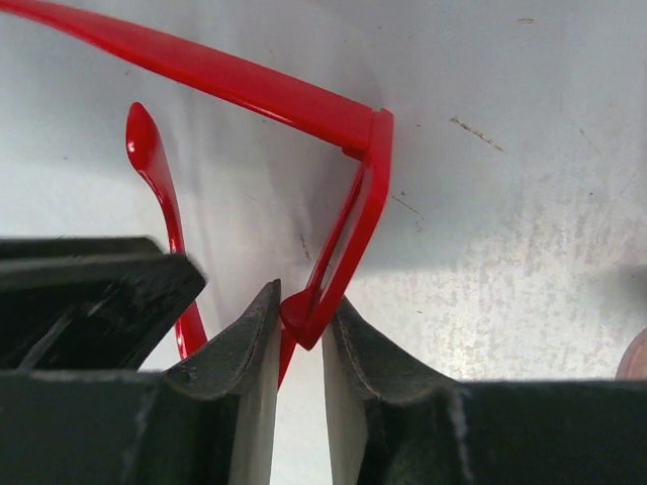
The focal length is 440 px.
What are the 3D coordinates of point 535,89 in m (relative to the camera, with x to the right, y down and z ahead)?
(0.050, -0.036, 0.104)

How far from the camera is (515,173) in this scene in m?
0.116

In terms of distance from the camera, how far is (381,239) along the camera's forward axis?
141 millimetres

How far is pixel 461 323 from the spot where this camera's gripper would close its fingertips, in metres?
0.056

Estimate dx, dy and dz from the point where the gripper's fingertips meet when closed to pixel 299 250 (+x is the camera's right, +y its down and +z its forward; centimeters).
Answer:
(-0.1, -1.4, 0.5)

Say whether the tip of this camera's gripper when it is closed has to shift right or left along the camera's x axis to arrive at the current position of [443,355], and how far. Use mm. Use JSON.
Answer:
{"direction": "right", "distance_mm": 51}

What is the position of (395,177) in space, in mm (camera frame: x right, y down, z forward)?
(21, -19, 127)

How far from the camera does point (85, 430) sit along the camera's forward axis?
3.0cm

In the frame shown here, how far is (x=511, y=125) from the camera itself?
0.361 ft

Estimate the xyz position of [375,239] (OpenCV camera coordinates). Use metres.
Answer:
(0.017, -0.001, 0.142)

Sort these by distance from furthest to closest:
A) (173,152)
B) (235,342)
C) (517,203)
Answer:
(173,152), (517,203), (235,342)

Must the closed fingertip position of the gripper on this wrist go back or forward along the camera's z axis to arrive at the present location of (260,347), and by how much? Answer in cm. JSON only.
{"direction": "back", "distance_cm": 5.9}

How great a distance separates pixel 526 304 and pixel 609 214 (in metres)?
0.037

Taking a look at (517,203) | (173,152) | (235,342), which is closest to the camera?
(235,342)

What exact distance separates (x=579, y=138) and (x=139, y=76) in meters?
0.126

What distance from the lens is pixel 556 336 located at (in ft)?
0.464

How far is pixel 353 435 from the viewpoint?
6.6 centimetres

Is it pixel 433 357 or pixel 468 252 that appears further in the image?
pixel 433 357

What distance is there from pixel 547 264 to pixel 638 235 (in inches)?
0.89

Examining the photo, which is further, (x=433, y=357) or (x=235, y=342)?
(x=433, y=357)

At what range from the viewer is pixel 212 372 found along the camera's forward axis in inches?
2.97

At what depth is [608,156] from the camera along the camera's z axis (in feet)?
0.351

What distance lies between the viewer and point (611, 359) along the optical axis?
0.458 ft

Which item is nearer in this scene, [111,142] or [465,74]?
[465,74]

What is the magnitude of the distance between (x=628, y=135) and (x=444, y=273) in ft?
0.199

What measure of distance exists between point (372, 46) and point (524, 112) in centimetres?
4.0

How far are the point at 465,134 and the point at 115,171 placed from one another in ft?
0.407
